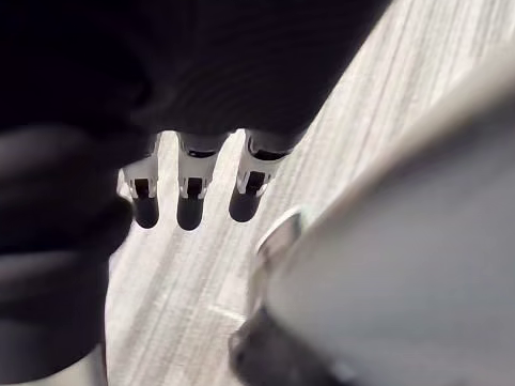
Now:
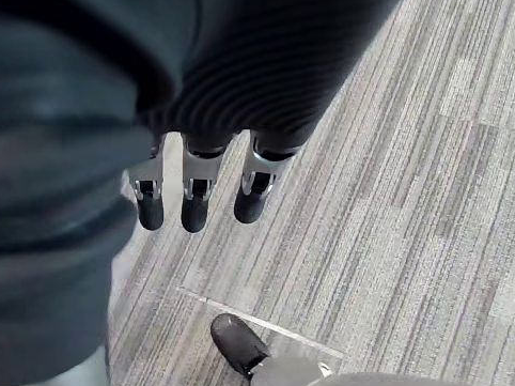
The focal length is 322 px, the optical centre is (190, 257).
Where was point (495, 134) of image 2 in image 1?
out of view
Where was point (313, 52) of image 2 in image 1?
on the gripper
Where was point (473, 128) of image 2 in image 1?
out of view
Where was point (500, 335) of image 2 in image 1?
out of view
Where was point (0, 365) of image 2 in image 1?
on the gripper
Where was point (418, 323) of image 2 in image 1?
out of view
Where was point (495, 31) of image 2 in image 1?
out of view
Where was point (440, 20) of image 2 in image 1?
out of view
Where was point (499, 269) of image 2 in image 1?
out of view
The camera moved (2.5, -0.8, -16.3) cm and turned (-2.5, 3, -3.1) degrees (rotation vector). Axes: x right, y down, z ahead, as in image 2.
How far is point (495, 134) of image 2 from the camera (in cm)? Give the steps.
In image 1: out of view, so can't triangulate
Depth by eye: about 53.4 cm
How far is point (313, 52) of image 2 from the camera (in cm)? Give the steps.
In image 1: it moves with the camera, so can't triangulate
Depth by eye: about 6.8 cm
